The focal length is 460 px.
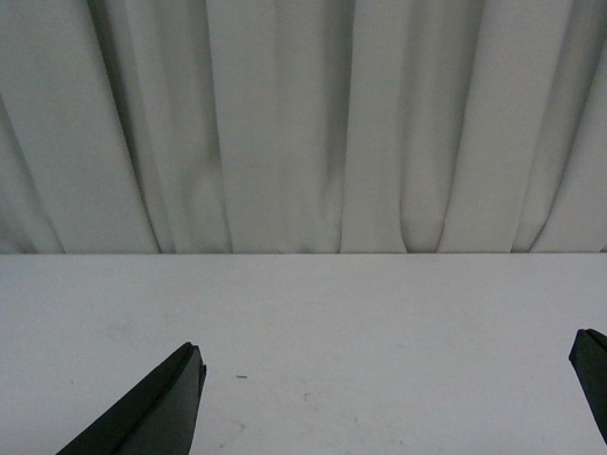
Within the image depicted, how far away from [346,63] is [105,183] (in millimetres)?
320

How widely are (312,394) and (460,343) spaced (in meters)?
0.16

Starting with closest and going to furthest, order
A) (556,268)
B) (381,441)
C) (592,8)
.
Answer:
(381,441) < (592,8) < (556,268)

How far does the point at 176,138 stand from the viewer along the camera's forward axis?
538 mm

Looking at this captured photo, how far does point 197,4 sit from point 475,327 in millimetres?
434

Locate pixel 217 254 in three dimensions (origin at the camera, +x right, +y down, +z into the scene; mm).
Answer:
(-116, 37, 634)

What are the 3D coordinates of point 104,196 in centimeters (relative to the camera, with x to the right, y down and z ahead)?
(-24.4, -3.8, 58.3)

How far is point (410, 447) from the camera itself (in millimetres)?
359

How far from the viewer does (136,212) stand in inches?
23.57

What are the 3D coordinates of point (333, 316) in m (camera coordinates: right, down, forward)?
(0.033, 0.099, 0.506)

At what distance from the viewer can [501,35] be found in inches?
17.06

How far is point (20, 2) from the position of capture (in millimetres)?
459

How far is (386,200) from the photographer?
1.795ft

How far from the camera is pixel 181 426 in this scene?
0.290ft

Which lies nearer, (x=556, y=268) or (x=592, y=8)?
(x=592, y=8)

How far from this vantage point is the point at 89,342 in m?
0.49

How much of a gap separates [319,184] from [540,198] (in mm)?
273

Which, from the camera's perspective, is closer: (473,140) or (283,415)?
(283,415)

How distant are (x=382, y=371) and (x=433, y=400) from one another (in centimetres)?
5.5

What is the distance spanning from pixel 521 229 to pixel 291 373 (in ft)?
1.17

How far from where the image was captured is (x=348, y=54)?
47.5 centimetres

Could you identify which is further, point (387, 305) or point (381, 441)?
point (387, 305)

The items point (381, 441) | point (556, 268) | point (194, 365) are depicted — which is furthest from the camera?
point (556, 268)
